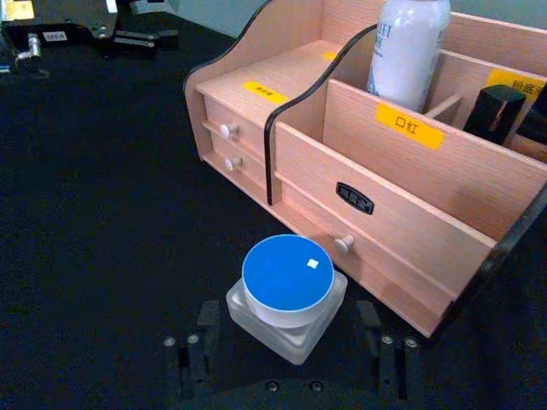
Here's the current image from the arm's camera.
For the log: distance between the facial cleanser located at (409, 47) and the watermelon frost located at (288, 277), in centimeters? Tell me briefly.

About 16.6 cm, straight-line.

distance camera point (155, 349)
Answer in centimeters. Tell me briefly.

Estimated at 22.4 cm.

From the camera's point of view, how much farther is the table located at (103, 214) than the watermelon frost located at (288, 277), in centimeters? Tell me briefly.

Around 12.0 cm, I think.

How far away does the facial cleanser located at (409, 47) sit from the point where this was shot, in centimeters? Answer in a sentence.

The facial cleanser located at (409, 47) sits about 21.7 cm away.

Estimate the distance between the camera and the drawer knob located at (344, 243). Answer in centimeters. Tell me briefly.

24.5 cm from the camera.

